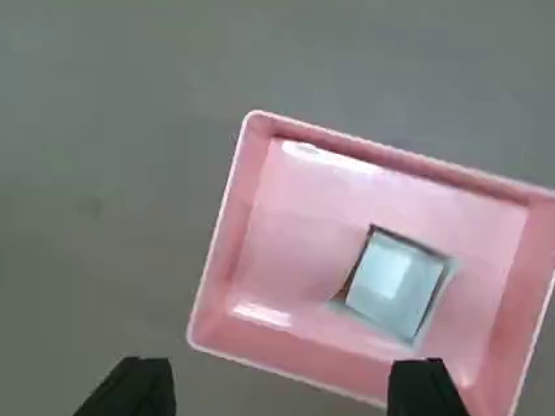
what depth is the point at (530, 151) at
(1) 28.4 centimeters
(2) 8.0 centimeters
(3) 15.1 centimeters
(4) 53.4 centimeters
4
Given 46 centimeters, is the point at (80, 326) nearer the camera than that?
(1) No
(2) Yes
1
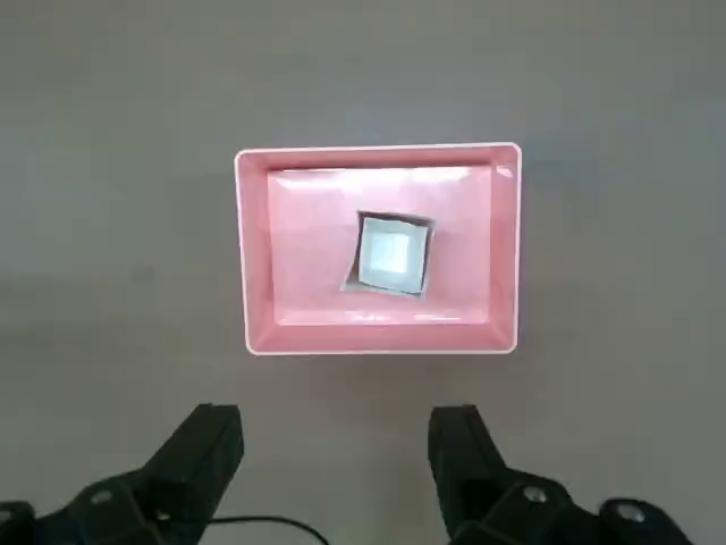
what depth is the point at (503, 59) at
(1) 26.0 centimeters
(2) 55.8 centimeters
2
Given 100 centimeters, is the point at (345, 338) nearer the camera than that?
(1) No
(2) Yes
2
